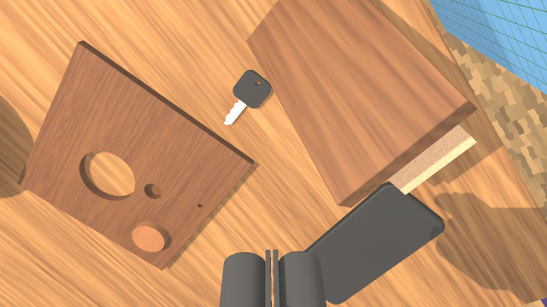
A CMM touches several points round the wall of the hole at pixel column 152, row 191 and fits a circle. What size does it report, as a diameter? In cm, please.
~1.7cm
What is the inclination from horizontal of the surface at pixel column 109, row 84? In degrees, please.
~0°
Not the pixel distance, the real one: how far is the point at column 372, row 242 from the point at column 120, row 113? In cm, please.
~24.0cm
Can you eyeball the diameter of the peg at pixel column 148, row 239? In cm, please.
~3.2cm
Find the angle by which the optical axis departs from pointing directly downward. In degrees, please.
~29°
